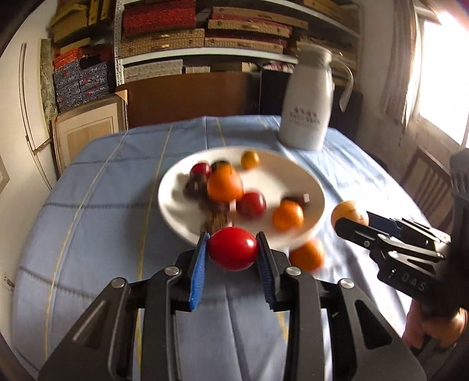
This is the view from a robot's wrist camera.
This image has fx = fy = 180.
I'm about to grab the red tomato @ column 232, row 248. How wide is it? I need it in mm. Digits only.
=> 30
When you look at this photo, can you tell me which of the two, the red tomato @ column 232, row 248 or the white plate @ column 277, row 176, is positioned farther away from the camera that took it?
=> white plate
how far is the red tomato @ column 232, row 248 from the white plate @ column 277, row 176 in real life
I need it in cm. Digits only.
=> 26.0
